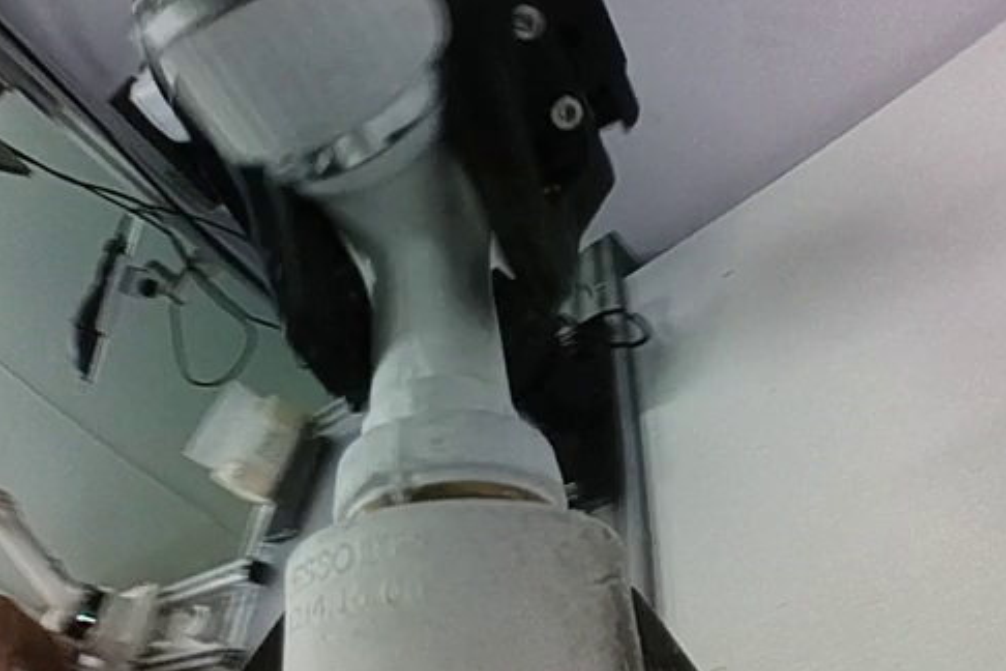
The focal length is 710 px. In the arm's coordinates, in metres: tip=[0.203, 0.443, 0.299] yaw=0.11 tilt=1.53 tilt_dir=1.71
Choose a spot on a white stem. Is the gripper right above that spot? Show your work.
White stem: pixel (462, 605)
Where the gripper would land: below the image
Gap right in the image ≈ 0.021 m
Gap up in the image ≈ -0.020 m, ignoring height (the point only appears above the landing spot because of the viewpoint)
Image right, in the arm's axes = (cos(yaw), sin(yaw)) = (cos(0.11), sin(0.11)) = (0.994, 0.110)
Image up, in the arm's axes = (-sin(yaw), cos(yaw)) = (-0.110, 0.994)
Move = gap right × image right + gap up × image up = 0.021 × (0.994, 0.110) + (-0.020) × (-0.110, 0.994) = (0.023, -0.018) m
Target = tip + move = (0.203, 0.443) + (0.023, -0.018) = (0.226, 0.425) m
Length of the move = √(0.023² + (-0.018)²) = 0.029 m
Lined up (within 0.02 m)? 0.029 ≥ 0.02, so no
